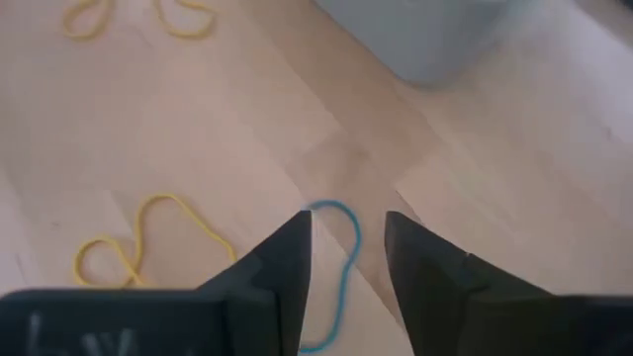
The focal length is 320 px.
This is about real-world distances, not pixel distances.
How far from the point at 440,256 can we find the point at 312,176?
0.427 feet

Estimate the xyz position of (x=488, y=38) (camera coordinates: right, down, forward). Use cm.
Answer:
(10.7, -8.7, 19.7)

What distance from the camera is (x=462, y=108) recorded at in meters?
0.22

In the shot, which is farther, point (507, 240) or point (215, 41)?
point (215, 41)

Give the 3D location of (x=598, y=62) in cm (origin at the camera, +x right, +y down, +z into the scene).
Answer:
(20.9, -8.5, 23.3)

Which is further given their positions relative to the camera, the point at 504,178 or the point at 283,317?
the point at 504,178

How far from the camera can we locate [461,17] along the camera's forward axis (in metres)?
0.15

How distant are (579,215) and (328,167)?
15.5 centimetres

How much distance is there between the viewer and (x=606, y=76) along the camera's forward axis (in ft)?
0.75

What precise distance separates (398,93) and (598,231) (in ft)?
0.48

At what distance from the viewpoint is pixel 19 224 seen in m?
0.18

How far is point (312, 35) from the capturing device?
0.24 m

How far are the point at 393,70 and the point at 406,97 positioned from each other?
0.068 ft

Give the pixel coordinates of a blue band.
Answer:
(358,237)

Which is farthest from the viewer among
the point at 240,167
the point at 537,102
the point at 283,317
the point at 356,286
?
the point at 537,102

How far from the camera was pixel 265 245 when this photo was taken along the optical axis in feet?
0.25

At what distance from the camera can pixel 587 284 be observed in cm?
18.0

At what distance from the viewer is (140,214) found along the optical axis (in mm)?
187
